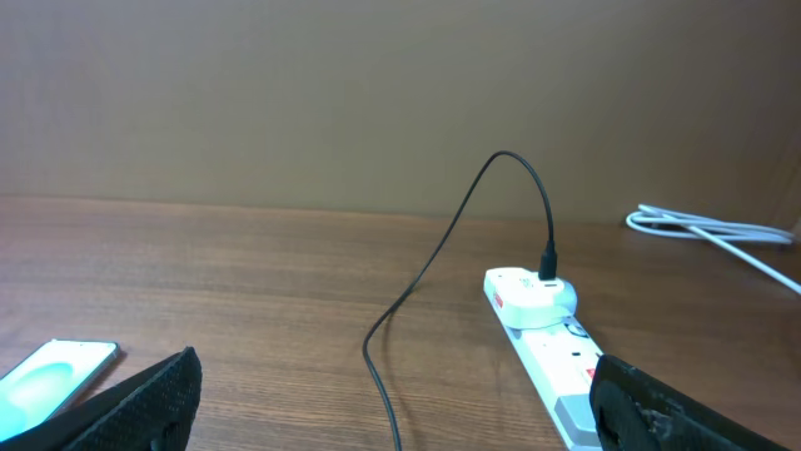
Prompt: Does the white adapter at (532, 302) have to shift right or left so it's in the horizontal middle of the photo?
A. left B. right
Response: A

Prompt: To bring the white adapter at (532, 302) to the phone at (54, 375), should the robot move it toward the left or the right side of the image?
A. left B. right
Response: A

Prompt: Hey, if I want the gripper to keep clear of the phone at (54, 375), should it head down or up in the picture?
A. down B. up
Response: B

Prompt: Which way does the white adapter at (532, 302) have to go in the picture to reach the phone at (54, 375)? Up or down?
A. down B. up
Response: A

